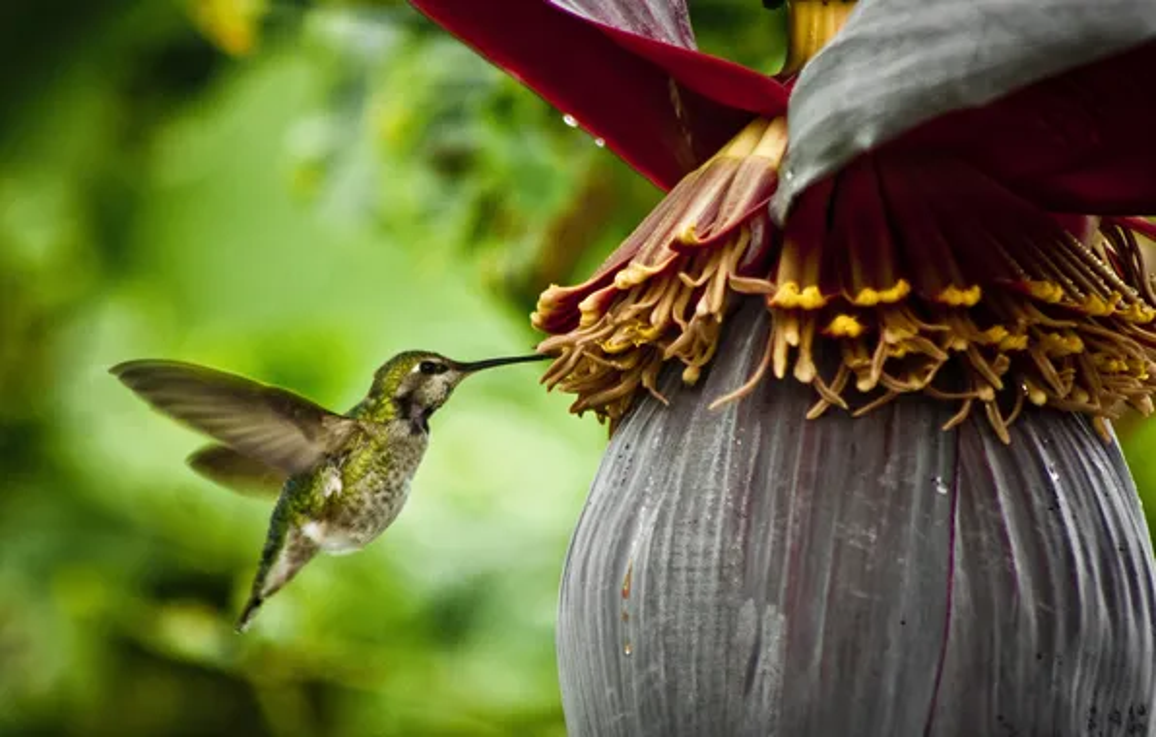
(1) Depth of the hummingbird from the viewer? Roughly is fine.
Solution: I'd say 59 cm.
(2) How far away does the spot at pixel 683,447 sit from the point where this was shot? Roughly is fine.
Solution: Roughly 43 cm from the viewpoint.
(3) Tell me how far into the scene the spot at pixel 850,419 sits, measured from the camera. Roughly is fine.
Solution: About 42 cm.
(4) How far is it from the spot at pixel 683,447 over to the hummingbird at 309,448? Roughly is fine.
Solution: Roughly 18 cm.
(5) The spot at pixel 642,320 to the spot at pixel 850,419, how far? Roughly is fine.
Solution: I'd say 4 cm.
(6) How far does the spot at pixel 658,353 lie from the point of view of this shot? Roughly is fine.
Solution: I'd say 44 cm.
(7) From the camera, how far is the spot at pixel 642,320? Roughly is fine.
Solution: 44 cm, roughly.
